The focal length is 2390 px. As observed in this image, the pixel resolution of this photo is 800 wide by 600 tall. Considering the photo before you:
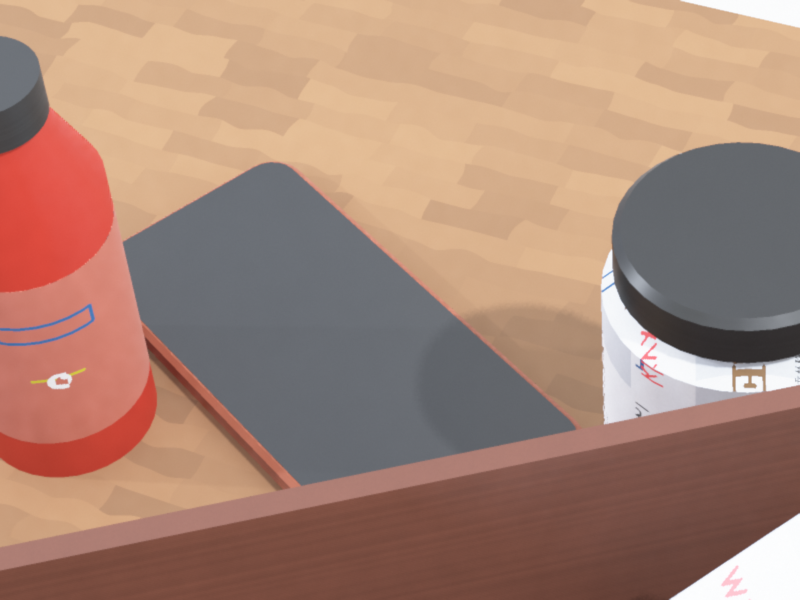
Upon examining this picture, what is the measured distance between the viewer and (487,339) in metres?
0.684

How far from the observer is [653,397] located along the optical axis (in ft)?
1.836

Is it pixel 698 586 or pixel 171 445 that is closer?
pixel 698 586

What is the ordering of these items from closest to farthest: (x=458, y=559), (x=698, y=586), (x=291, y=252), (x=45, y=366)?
(x=698, y=586) < (x=458, y=559) < (x=45, y=366) < (x=291, y=252)

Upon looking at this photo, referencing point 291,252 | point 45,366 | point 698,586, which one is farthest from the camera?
point 291,252

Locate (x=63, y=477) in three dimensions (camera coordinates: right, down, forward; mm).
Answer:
(-93, 49, 662)

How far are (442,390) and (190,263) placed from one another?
0.299ft

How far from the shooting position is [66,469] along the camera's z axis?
0.659 metres

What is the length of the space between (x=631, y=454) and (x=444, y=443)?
14.9 centimetres

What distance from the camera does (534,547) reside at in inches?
20.53

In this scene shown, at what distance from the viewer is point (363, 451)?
0.649 m

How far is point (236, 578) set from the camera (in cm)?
50.8

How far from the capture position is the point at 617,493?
20.21 inches

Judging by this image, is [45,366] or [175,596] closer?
[175,596]

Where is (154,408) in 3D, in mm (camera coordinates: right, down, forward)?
(-69, 31, 674)

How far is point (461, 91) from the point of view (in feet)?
2.481

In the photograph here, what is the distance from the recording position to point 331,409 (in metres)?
0.660

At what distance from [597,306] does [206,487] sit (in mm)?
125

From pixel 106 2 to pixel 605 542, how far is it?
34.5cm

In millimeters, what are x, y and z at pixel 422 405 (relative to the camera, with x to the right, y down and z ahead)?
(6, 29, 659)

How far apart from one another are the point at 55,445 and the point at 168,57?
174mm

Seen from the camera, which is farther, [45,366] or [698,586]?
[45,366]

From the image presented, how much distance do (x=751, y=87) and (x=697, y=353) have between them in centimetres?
22.3
